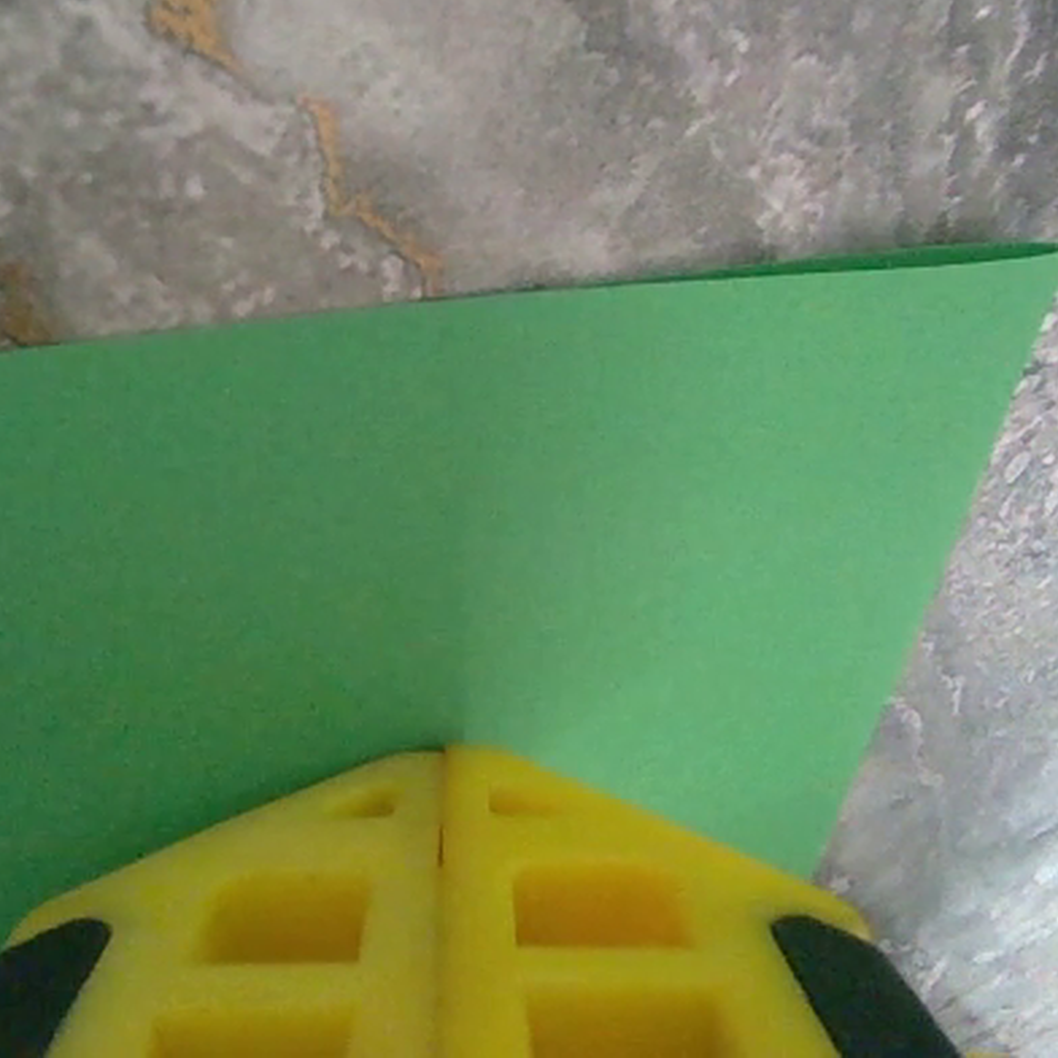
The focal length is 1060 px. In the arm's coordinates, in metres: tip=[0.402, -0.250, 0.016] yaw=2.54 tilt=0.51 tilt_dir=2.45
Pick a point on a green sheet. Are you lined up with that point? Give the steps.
Green sheet: pixel (624, 533)
Spot straight below the gripper: (428, 803)
Gap right in the picture ≈ 0.018 m
Gap up in the picture ≈ 0.025 m
Picture right, in the arm's axes = (cos(yaw), sin(yaw)) = (cos(2.54), sin(2.54)) = (-0.824, 0.566)
Picture up, in the arm's axes = (-sin(yaw), cos(yaw)) = (-0.566, -0.824)
Move = gap right · picture right + gap up · picture up = 0.018 · (-0.824, 0.566) + 0.025 · (-0.566, -0.824) = (-0.029, -0.010) m
Goal = tip + move = (0.402, -0.250) + (-0.029, -0.010) = (0.373, -0.260) m
Distance to move = √((-0.029)² + (-0.010)²) = 0.031 m
Lined up (within 0.02 m)? 0.031 ≥ 0.02, so no
